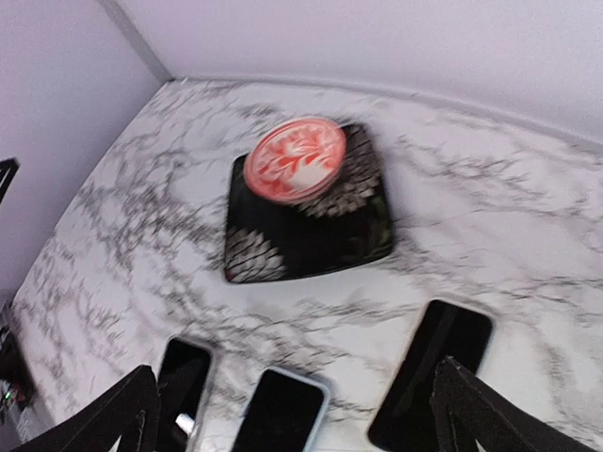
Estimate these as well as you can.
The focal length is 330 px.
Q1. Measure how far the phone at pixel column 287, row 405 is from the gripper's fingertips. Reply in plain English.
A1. About 0.215 m straight-line.

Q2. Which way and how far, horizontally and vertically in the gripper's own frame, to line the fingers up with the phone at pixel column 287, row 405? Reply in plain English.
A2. You'd move 0.006 m left and 0.185 m down.

